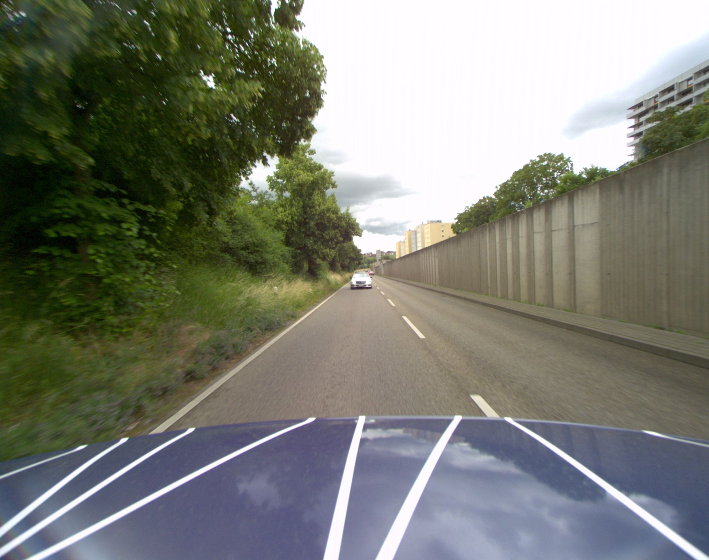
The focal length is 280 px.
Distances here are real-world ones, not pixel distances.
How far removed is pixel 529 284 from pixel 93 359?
11.2m

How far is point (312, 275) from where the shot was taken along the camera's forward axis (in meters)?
23.7

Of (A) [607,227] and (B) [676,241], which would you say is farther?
(A) [607,227]

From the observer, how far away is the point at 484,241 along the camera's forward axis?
42.8ft

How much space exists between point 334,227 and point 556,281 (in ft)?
54.8

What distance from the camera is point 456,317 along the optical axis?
9.57 m

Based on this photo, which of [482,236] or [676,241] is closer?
[676,241]

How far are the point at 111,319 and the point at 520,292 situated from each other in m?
11.5

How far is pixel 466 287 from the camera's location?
1585cm

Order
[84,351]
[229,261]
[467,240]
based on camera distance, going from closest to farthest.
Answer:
[84,351]
[229,261]
[467,240]

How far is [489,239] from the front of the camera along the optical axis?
1248cm

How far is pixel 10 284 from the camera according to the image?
15.7 ft

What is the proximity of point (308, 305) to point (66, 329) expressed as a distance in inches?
387

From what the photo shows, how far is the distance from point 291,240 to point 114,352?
17.3 metres

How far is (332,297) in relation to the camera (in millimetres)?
18637

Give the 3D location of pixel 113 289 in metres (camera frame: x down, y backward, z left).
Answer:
(0.15, -4.71, 3.88)

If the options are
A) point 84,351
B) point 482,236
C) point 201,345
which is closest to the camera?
point 84,351

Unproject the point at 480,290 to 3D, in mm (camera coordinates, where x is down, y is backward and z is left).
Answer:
(529, -13935, -6254)

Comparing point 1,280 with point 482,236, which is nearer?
point 1,280

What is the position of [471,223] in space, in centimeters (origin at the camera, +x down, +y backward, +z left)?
(-1562, -7757, -3266)

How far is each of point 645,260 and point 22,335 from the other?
415 inches

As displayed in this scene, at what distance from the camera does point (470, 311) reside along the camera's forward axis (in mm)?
10595

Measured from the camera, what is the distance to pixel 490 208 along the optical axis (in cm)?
7187
